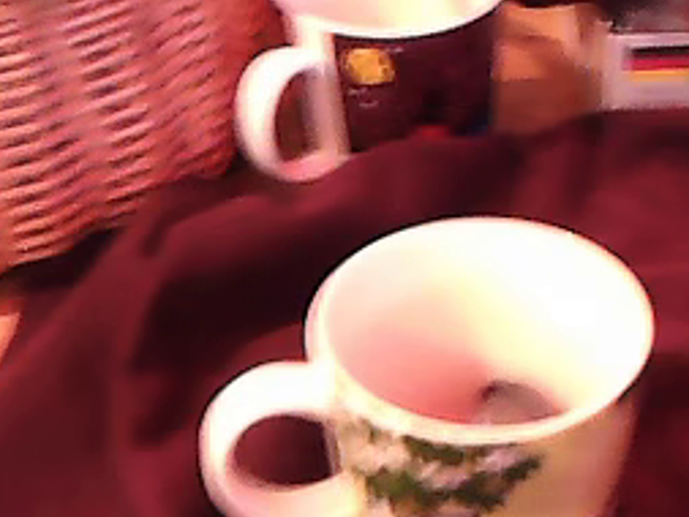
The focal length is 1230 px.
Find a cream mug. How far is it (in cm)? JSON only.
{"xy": [475, 349], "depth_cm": 35.0}
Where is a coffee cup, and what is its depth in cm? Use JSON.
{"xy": [390, 9], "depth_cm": 47.9}
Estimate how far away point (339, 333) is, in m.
0.31
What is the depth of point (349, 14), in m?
0.47
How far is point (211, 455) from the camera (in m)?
0.30
